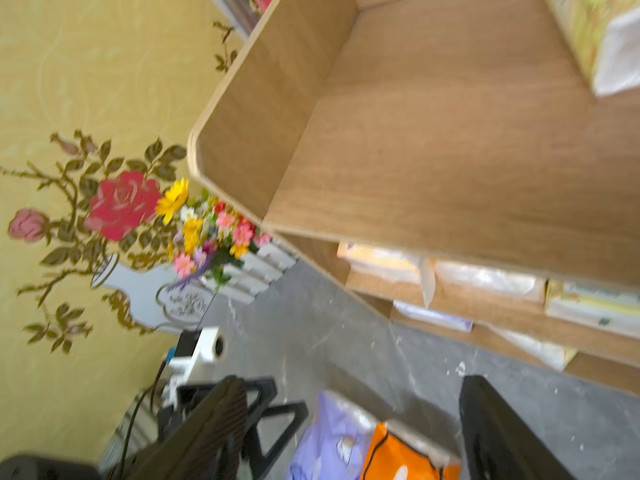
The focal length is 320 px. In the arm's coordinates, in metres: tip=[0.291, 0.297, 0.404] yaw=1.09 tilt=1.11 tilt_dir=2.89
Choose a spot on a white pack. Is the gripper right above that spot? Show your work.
White pack: pixel (634, 317)
Where the gripper would land: (419, 413)
Gap right in the picture ≈ 0.127 m
Gap up in the picture ≈ 0.055 m
Picture right, in the arm's axes = (cos(yaw), sin(yaw)) = (cos(1.09), sin(1.09)) = (0.462, 0.887)
Picture up, in the arm's axes = (-sin(yaw), cos(yaw)) = (-0.887, 0.462)
Move = gap right * picture right + gap up * picture up = 0.127 * (0.462, 0.887) + 0.055 * (-0.887, 0.462) = (0.010, 0.138) m
Goal = tip + move = (0.291, 0.297) + (0.010, 0.138) = (0.301, 0.435) m
Distance to move = sqrt(0.010^2 + 0.138^2) = 0.138 m
Lined up (within 0.02 m)? 0.138 >= 0.02, so no
